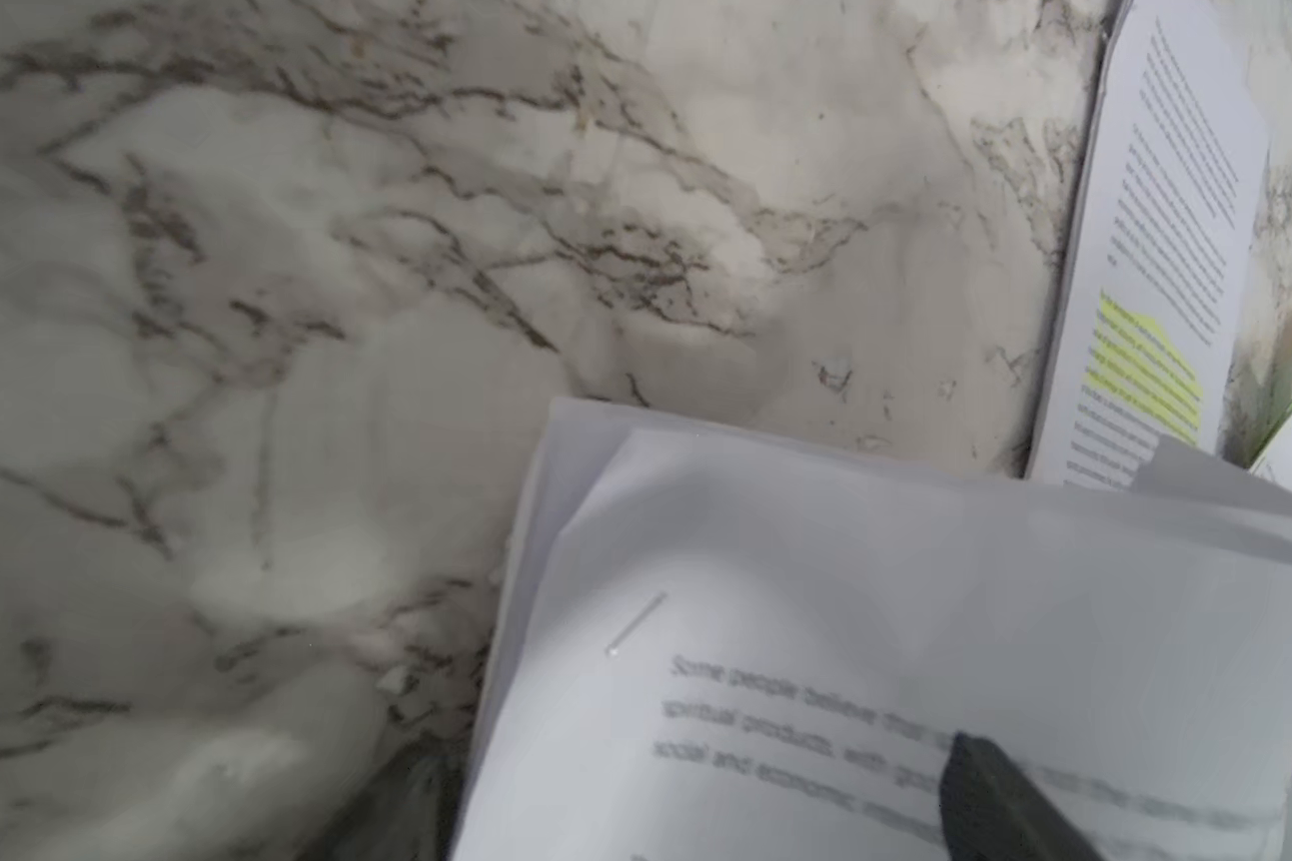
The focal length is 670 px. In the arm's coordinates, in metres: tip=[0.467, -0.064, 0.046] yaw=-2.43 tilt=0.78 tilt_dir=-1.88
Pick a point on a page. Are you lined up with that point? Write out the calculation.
Page: at (678, 761)
Where the gripper would land if lowered straight down: (632, 732)
Gap right in the picture ≈ 0.007 m
Gap up in the picture ≈ -0.004 m
Picture right, in the arm's axes = (cos(yaw), sin(yaw)) = (cos(-2.43), sin(-2.43)) = (-0.757, -0.653)
Picture up, in the arm's axes = (-sin(yaw), cos(yaw)) = (0.653, -0.757)
Move = gap right × picture right + gap up × picture up = 0.007 × (-0.757, -0.653) + (-0.004) × (0.653, -0.757) = (-0.008, -0.002) m
Goal = tip + move = (0.467, -0.064) + (-0.008, -0.002) = (0.459, -0.066) m
Length of the move = √((-0.008)² + (-0.002)²) = 0.008 m
Lined up (within 0.02 m)? 0.008 < 0.02, so yes
